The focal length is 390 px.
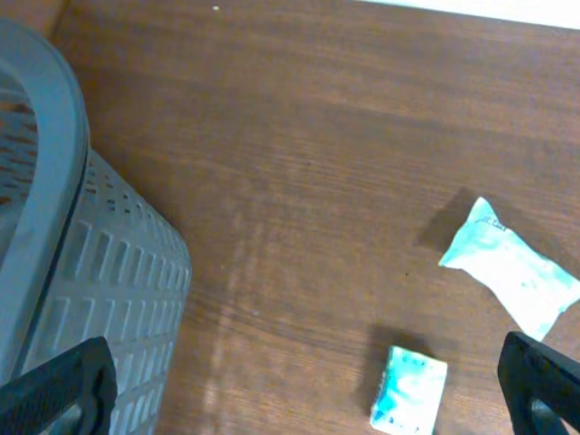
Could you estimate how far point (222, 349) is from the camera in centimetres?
40.4

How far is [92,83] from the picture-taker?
51.5 centimetres

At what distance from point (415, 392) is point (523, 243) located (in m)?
0.172

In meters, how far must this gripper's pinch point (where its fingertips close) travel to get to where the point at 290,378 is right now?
0.319

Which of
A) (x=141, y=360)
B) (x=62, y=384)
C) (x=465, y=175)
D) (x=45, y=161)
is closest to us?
(x=62, y=384)

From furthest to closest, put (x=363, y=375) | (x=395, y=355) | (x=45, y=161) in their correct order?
(x=363, y=375) → (x=395, y=355) → (x=45, y=161)

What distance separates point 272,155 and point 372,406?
28.4cm

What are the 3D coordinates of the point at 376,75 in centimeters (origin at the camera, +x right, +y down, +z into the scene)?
(10.4, -16.9, 46.3)

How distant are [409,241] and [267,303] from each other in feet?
0.532

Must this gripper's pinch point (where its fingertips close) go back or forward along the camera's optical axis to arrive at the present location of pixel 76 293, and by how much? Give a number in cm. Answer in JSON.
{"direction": "forward", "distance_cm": 10.6}

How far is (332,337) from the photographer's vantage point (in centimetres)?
39.2

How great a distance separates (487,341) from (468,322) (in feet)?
0.082

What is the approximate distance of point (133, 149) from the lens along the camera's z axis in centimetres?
48.0

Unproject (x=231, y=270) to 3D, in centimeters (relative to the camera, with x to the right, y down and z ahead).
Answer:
(-6.2, 5.6, 42.5)

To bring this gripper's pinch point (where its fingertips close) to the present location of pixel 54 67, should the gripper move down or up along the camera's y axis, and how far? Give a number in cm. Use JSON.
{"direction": "up", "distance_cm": 9.8}

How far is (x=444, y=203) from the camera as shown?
41.2cm

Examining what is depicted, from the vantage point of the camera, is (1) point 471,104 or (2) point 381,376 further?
(1) point 471,104

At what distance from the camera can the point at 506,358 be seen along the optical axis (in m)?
0.090

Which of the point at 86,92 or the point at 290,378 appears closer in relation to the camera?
the point at 290,378

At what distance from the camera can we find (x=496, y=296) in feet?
1.249

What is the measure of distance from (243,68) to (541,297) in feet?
1.354

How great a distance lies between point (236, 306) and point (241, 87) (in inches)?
10.28

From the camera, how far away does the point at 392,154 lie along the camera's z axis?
0.435 metres

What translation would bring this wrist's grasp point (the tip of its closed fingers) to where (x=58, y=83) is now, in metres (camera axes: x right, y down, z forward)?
(-0.101, -0.090, 0.073)

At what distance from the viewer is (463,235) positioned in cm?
38.1

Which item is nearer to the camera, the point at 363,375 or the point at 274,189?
the point at 363,375

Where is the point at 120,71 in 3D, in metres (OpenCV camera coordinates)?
(-0.217, -0.187, 0.514)
